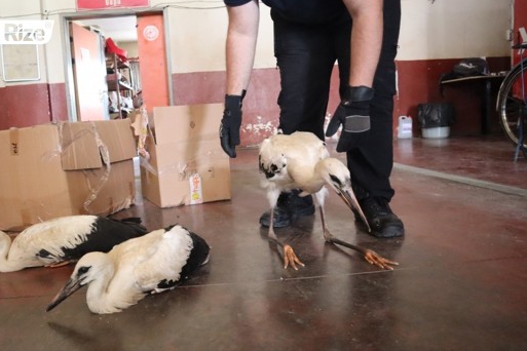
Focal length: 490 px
From this photo, how wide is the black boot at (289, 209)?
A) 0.1 m
B) 0.2 m
A

Checking: how far is the large cardboard box at (57, 169) from my camera right now?
A) 1.1 m
B) 3.2 m
C) 1.9 m
D) 0.6 m
C

Would you say the stork lying on floor at (52, 242) or the black boot at (289, 209) is farther from the camera?
A) the stork lying on floor
B) the black boot
B

